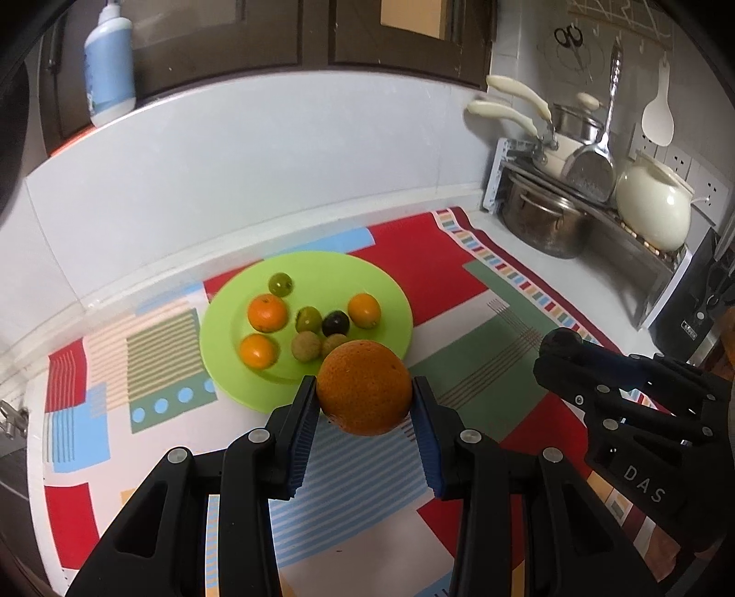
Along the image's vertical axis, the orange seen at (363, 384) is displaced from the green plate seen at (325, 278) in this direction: down.
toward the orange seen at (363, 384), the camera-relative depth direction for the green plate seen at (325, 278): closer
